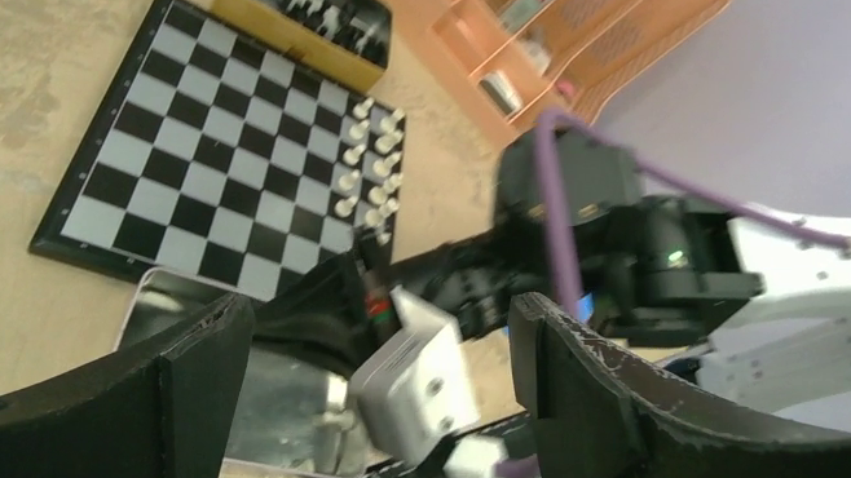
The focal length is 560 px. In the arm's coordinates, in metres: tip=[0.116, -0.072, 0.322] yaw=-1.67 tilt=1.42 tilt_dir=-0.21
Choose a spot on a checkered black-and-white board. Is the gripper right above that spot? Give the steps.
Checkered black-and-white board: pixel (201, 193)
Going straight down, the gripper lands at: (133, 450)
Offset right in the image ≈ 0.001 m
Offset up in the image ≈ 0.196 m
Image right, in the arm's axes = (cos(yaw), sin(yaw)) = (cos(-1.67), sin(-1.67)) = (-0.099, -0.995)
Image up, in the arm's axes = (-sin(yaw), cos(yaw)) = (0.995, -0.099)
Move = offset right × image right + offset up × image up = 0.001 × (-0.099, -0.995) + 0.196 × (0.995, -0.099) = (0.195, -0.020) m
Goal = tip + move = (0.116, -0.072) + (0.195, -0.020) = (0.311, -0.092) m
Distance to move = √(0.195² + (-0.020)²) = 0.196 m
Lined up (within 0.02 m)? 0.196 ≥ 0.02, so no
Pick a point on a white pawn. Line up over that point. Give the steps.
White pawn: pixel (345, 204)
Going straight down, the gripper lands at: (133, 450)
Offset right in the image ≈ 0.132 m
Offset up in the image ≈ 0.229 m
Image right, in the arm's axes = (cos(yaw), sin(yaw)) = (cos(-1.67), sin(-1.67)) = (-0.099, -0.995)
Image up, in the arm's axes = (-sin(yaw), cos(yaw)) = (0.995, -0.099)
Move = offset right × image right + offset up × image up = 0.132 × (-0.099, -0.995) + 0.229 × (0.995, -0.099) = (0.215, -0.154) m
Goal = tip + move = (0.116, -0.072) + (0.215, -0.154) = (0.331, -0.226) m
Distance to move = √(0.215² + (-0.154)²) = 0.264 m
Already lined up (within 0.02 m)? 0.264 ≥ 0.02, so no
